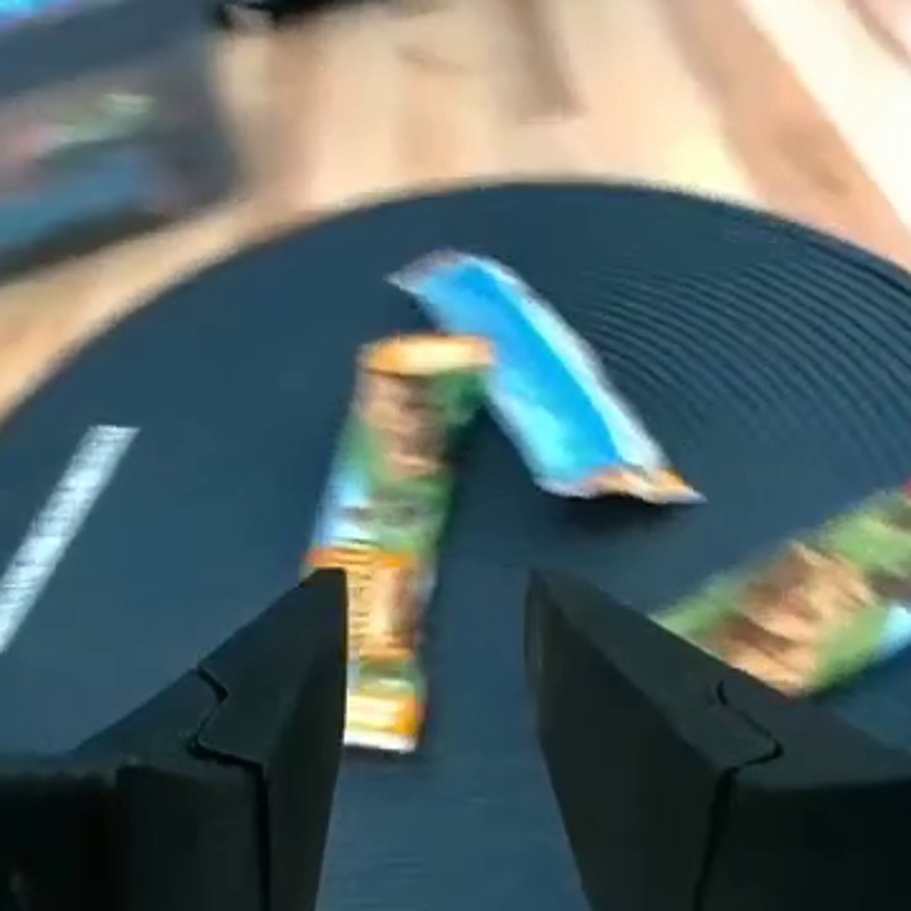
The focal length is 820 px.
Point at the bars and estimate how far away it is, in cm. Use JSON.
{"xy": [398, 517], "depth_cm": 23.4}
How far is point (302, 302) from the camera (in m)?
0.34
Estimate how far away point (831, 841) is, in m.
0.05
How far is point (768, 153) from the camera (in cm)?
32.9
